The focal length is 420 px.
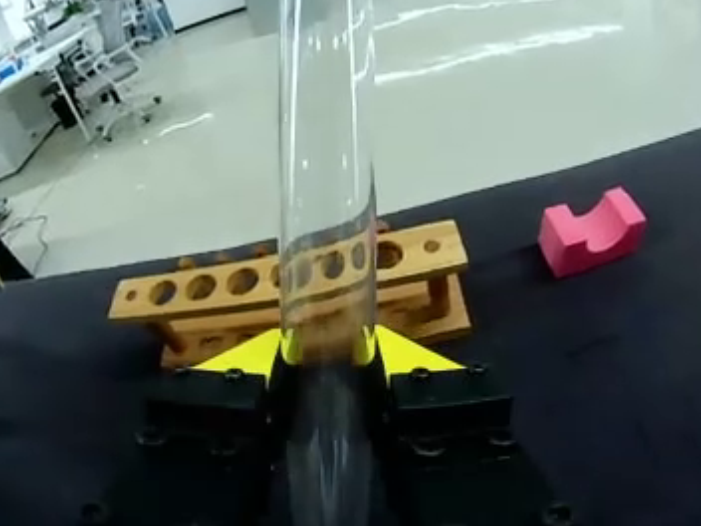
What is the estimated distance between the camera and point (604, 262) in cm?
29.3

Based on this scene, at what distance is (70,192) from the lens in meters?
2.223

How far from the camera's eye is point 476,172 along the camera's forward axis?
1.686 m

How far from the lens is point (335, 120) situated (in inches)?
3.48

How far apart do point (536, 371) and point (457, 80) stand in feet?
7.569

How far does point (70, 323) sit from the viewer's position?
37.1cm

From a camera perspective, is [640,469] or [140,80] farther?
[140,80]

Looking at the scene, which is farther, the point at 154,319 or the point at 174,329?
the point at 174,329

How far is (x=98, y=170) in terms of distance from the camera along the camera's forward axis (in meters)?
2.324

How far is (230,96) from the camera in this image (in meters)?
2.607

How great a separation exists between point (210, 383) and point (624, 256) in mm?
329

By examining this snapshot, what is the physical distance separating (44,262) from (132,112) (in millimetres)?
1437

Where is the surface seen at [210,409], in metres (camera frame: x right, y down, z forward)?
(-0.026, 0.029, 0.074)

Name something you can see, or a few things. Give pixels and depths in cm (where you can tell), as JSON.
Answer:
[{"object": "wooden rack", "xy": [220, 305], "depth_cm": 24.7}, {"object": "pink block", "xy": [590, 230], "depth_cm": 29.2}, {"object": "clear test tube", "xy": [329, 114]}, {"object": "dark worktop", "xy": [686, 375]}]

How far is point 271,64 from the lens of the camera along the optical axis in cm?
286.1

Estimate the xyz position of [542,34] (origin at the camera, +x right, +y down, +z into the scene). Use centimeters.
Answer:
(138.5, -153.8, 242.0)

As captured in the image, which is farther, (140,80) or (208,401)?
(140,80)

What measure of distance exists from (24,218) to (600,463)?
9.850 feet
